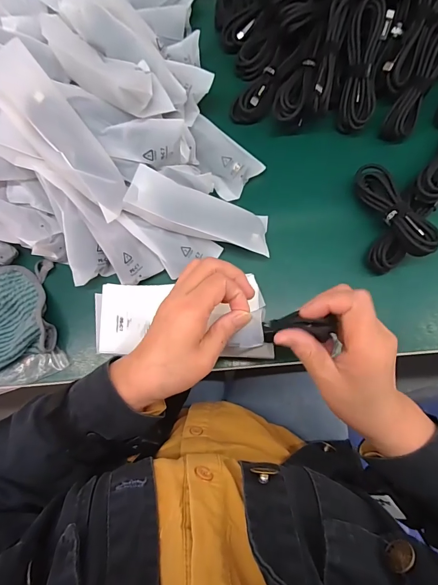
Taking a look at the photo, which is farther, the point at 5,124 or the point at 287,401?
the point at 287,401

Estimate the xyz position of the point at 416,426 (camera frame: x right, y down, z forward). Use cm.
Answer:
(16.1, 11.1, 28.2)

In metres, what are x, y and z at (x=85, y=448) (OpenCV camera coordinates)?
(-0.114, 0.134, 0.278)

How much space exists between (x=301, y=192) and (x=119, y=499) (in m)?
0.367

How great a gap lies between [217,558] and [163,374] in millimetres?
126

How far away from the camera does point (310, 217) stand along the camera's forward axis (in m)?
0.423

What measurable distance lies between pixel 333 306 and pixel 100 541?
21.3 cm

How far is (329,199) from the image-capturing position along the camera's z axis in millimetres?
425

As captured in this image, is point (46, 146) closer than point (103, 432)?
No

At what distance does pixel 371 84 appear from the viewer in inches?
16.14

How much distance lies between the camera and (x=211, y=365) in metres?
0.275

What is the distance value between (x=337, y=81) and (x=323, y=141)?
0.189 ft

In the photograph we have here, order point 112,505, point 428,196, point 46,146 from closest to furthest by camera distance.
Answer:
1. point 112,505
2. point 46,146
3. point 428,196

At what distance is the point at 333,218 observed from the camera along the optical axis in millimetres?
419

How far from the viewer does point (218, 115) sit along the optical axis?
1.447 ft

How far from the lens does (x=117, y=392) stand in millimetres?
264

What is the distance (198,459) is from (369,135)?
1.300 feet

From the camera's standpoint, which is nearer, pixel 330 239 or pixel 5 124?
pixel 5 124

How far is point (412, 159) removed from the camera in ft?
1.384

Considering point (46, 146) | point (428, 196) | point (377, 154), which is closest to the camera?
point (46, 146)

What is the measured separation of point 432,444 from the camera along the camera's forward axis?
276mm

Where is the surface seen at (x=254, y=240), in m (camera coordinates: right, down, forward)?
(0.037, -0.052, 0.387)

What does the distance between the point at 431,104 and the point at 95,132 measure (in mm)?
369
